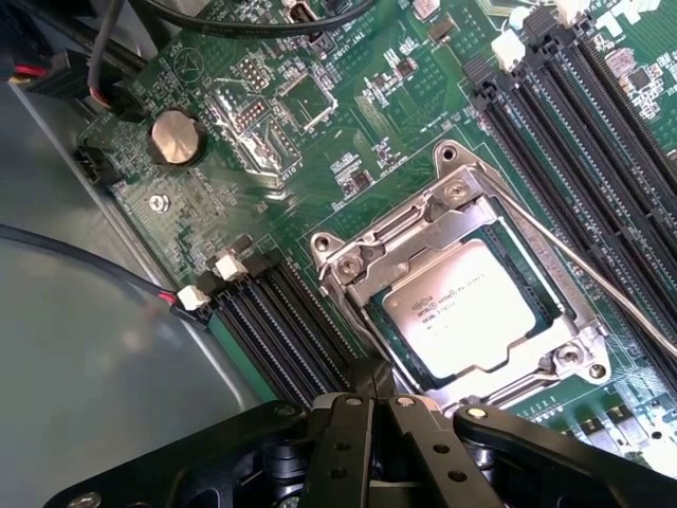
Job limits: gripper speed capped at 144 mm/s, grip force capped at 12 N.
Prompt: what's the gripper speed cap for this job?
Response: The gripper speed is capped at 144 mm/s.

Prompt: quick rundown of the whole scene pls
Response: A green circuit board sits in a grey metal chassis, with a silver-lidded chip clamped in a metal frame and banks of long black slots on either side. A few dark cables run in from the left and across the top. Black gripper hardware reaches in from the bottom edge.

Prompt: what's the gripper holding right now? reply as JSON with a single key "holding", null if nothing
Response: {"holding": null}

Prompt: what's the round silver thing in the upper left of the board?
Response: It's a coin cell battery.

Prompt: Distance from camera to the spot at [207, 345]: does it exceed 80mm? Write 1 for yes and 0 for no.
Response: 1

